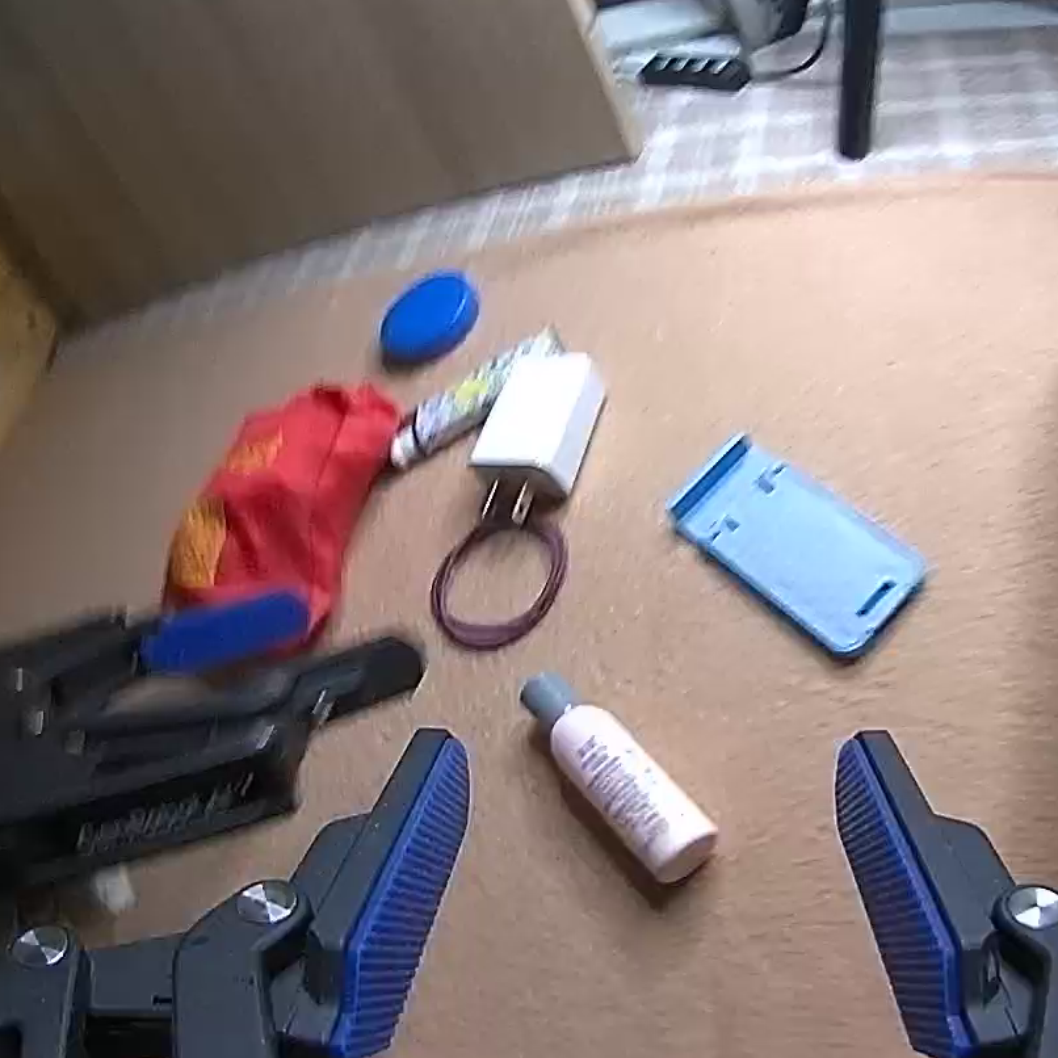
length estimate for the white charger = 2 inches
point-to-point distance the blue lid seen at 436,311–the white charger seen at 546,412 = 5 inches
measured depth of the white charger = 11 inches
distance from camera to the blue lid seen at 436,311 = 14 inches
